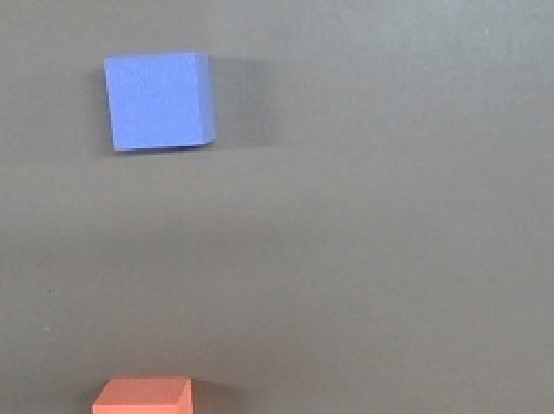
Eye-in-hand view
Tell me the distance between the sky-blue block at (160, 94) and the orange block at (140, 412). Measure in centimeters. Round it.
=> Approx. 23 centimetres.
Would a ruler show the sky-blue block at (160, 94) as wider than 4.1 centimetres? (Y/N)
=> Y.
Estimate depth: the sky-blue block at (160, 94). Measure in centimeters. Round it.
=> Approx. 57 centimetres.
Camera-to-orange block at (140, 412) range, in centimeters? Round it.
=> Approx. 62 centimetres.
